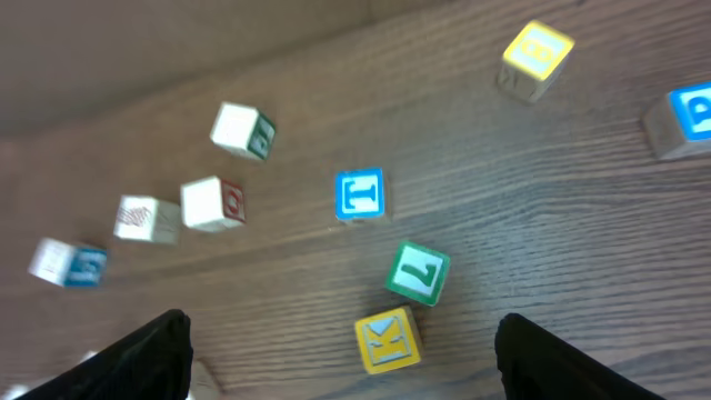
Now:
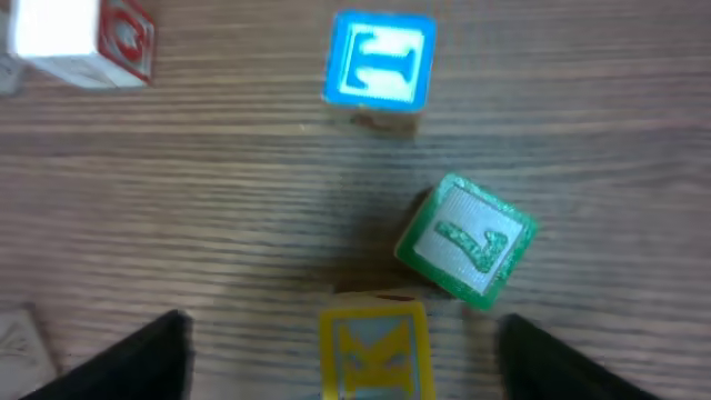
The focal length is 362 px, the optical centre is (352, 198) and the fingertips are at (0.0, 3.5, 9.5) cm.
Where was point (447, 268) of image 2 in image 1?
[411, 287]
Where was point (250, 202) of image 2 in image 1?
[310, 276]
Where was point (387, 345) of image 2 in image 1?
[389, 332]
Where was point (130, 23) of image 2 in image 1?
[232, 195]
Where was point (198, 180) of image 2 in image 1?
[279, 270]
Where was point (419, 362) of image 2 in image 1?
[406, 337]
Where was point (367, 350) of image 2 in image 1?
[381, 337]
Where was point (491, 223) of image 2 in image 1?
[428, 261]
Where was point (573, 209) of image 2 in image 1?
[485, 242]
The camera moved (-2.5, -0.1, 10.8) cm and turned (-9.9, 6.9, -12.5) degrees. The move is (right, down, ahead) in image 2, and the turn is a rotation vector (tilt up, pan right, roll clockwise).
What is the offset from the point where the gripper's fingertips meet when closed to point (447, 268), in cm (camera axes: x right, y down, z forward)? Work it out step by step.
Match in image 1: (411, 287)
Lens distortion: small
With the camera's turn undone = (411, 287) rotated by (9.9, -6.9, 12.5) degrees = (353, 228)
Shift in x = 353 - 447 = -94 px
Pixels from centre = 353 - 352 = 1 px
Depth = (focal length * move right - pixels from centre * move ahead) / shift = (362 * (-2.5) - 1 * 10.8) / (-94) = (-905 - 10.8) / (-94) = -915.8 / (-94) = 9.7 cm
Right of the camera = (x - centre x) * depth / focal length = (447 - 352) * 9.7 / 362 = 2.5 cm
Down from the camera = (y - centre y) * depth / focal length = (268 - 198) * 9.7 / 362 = 1.9 cm
From the fingertips = (right, down, depth) - fingertips = (2.5, 1.9, 9.7) - (0.0, 3.5, 9.5) = (2.5, -1.6, 0.2) cm
Between the fingers? maybe
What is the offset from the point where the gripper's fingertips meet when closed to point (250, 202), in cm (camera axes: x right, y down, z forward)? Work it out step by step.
Match in image 1: (310, 276)
Lens distortion: small
With the camera's turn undone = (310, 276) rotated by (9.9, -6.9, 12.5) degrees = (257, 198)
Shift in x = 257 - 250 = 7 px, too small to triangulate
Depth ~ 13.9 cm
Right of the camera = (x - centre x) * depth / focal length = (250 - 352) * 13.9 / 362 = -3.9 cm
Down from the camera = (y - centre y) * depth / focal length = (202 - 198) * 13.9 / 362 = 0.2 cm
From the fingertips = (right, down, depth) - fingertips = (-3.9, 0.2, 13.9) - (0.0, 3.5, 9.5) = (-3.9, -3.3, 4.4) cm
Between the fingers? no
